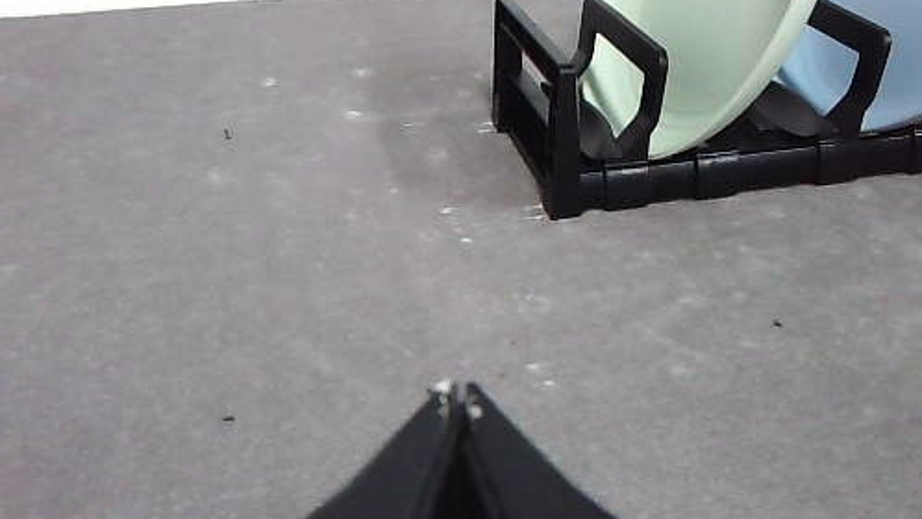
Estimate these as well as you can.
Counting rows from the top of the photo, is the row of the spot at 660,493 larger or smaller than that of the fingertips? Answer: larger
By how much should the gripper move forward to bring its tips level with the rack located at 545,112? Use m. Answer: 0.324 m
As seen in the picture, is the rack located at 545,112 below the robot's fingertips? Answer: no
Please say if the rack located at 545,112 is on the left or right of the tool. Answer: right
